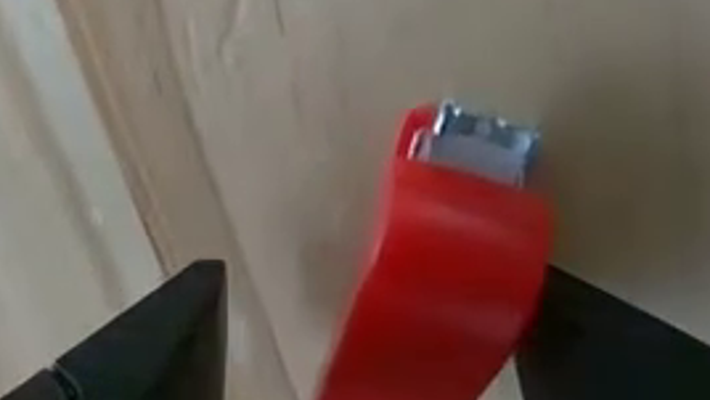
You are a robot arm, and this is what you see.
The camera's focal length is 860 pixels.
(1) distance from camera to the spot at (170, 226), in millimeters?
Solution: 114 millimetres
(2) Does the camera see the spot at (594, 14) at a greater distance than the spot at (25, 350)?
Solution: No
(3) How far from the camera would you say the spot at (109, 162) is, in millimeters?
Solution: 111 millimetres
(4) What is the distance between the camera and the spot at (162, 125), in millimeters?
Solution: 109 millimetres
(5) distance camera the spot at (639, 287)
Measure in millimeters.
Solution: 112 millimetres
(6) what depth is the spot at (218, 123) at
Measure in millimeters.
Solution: 108 millimetres
